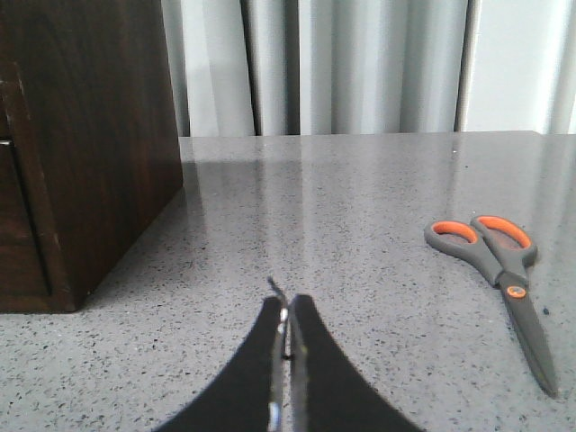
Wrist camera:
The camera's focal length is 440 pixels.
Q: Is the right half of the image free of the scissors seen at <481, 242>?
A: No
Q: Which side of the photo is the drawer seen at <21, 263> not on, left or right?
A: Right
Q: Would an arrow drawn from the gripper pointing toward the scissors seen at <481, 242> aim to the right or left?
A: Right
